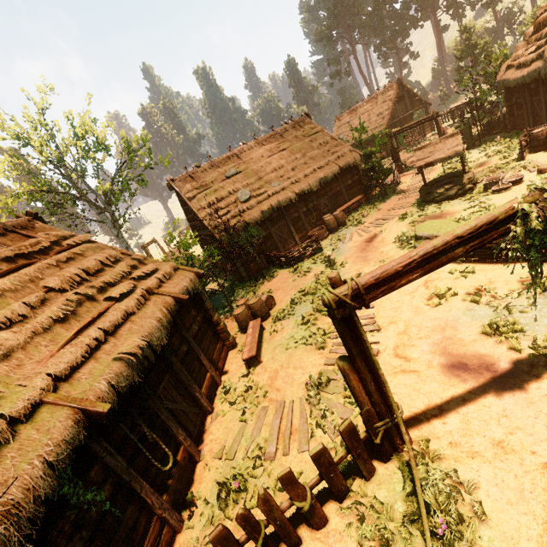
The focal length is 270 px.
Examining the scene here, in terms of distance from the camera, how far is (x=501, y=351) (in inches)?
234

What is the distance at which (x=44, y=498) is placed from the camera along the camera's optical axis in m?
4.02

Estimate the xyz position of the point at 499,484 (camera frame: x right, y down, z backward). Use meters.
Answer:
(3.44, 3.20, -4.16)

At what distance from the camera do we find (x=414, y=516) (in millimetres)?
4086

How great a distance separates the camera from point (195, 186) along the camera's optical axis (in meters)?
18.5

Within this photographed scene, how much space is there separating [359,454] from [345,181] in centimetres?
1896

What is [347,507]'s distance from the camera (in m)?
4.69

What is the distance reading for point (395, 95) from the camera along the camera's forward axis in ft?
111

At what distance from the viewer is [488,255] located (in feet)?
28.6

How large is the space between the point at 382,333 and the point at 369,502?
14.7 ft

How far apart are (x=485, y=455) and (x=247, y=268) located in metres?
14.9

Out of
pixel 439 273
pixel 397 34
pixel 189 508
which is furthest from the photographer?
pixel 397 34

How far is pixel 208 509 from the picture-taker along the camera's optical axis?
5879mm

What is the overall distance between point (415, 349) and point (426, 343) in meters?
0.33

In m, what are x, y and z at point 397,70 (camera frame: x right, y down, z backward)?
(32.77, -53.85, -72.56)

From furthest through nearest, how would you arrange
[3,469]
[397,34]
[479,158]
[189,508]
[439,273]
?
1. [397,34]
2. [479,158]
3. [439,273]
4. [189,508]
5. [3,469]

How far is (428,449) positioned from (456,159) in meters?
21.1

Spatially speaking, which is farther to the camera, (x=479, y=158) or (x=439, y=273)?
(x=479, y=158)

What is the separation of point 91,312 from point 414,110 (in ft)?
141

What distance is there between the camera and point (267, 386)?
8289 mm

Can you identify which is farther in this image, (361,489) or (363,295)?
(361,489)

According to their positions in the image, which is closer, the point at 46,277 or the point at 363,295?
the point at 363,295

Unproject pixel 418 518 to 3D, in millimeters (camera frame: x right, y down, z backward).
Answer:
(2218, 3749, -4188)
